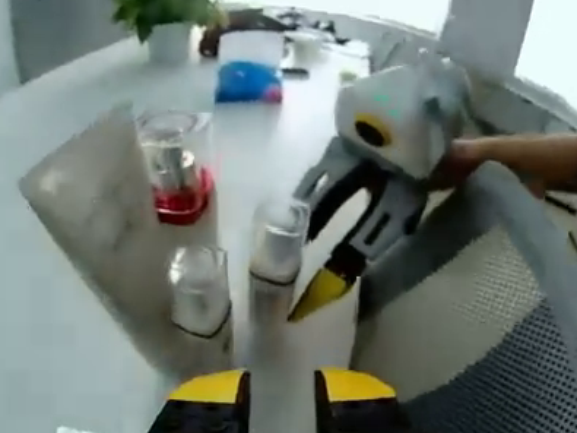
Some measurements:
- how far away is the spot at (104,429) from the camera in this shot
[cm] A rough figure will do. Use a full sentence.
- The spot at (104,429) has a depth from the camera of 15 cm.
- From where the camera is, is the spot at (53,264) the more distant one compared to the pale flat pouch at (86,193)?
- Yep
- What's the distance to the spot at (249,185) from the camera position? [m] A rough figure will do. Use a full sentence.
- Along the camera's viewing axis, the spot at (249,185) is 0.37 m out.
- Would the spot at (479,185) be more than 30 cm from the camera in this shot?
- Nope
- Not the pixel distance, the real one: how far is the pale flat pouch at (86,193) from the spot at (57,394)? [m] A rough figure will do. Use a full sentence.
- The vector from the pale flat pouch at (86,193) to the spot at (57,394) has a length of 0.20 m.
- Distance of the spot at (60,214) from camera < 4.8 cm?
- Nope
